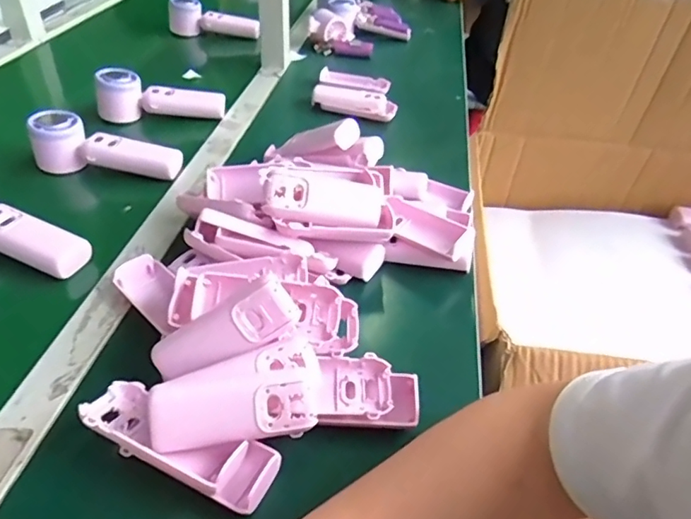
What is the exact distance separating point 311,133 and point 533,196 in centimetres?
44.1

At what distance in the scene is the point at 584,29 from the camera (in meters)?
0.665

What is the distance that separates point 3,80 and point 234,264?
725mm

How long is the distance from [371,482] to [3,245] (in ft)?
1.292

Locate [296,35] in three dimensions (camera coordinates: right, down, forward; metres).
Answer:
(-0.093, -0.427, 1.014)

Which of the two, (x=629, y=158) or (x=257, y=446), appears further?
(x=629, y=158)

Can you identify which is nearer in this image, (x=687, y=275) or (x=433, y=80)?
(x=687, y=275)

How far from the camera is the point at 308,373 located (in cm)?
36.4

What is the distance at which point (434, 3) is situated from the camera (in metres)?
1.308

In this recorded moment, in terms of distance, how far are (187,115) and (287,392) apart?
506 mm

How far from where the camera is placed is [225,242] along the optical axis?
463 mm

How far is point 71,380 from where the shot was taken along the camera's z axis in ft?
1.309

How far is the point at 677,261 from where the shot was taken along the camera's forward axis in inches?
29.24

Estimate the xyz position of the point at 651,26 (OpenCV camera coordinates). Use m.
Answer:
(0.368, -0.280, 0.643)

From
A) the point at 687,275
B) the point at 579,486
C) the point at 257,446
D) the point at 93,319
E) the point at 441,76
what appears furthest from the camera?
the point at 441,76

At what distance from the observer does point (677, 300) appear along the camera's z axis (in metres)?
0.696

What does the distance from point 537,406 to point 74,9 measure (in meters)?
1.085

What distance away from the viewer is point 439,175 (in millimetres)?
925

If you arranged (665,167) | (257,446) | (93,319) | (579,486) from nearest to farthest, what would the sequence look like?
1. (579,486)
2. (257,446)
3. (93,319)
4. (665,167)

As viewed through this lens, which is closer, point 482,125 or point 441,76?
point 482,125

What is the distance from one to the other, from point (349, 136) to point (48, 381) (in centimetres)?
36.2

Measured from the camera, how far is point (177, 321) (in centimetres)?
38.9

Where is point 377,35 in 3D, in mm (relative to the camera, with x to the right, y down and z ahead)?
(61, -429, 1020)
